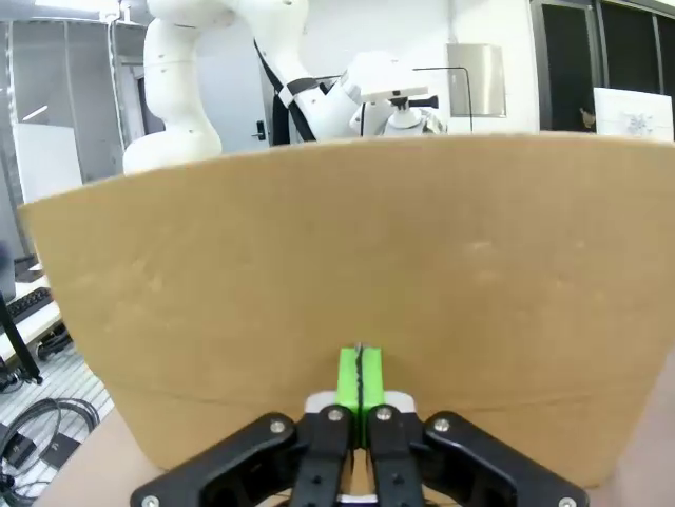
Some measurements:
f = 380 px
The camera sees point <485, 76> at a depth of 333.5 cm.
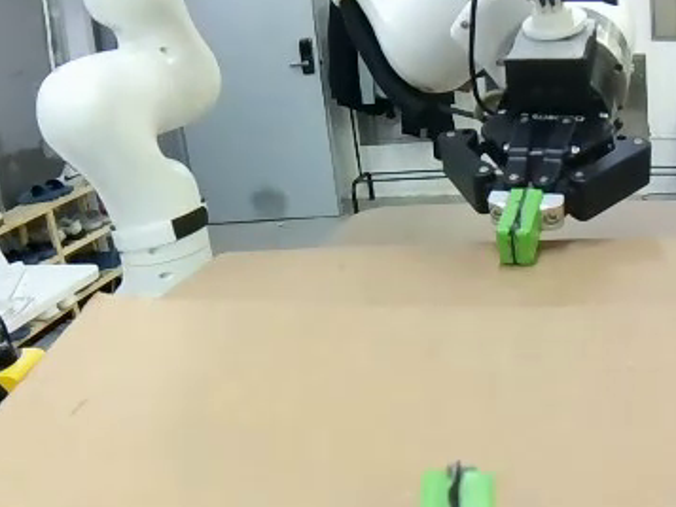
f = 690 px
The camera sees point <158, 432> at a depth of 22.2 cm.
